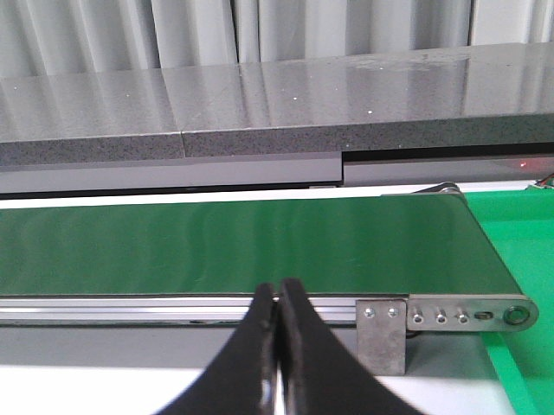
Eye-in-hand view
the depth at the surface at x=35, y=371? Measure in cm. about 35.4 cm
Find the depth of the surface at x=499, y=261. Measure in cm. about 31.5 cm
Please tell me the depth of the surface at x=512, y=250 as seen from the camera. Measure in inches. about 17.4 in
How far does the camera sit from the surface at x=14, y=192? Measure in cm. about 68.6 cm
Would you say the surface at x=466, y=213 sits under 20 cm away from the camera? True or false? false
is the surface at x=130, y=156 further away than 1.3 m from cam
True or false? false
